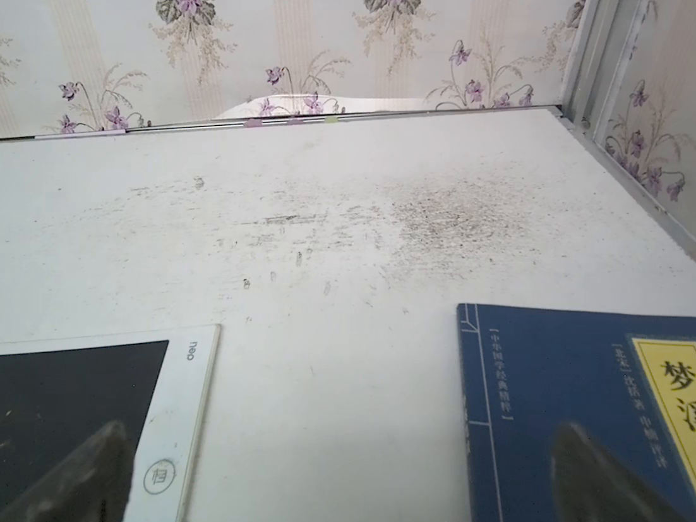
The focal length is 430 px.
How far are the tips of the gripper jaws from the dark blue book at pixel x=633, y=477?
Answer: About 5.7 cm.
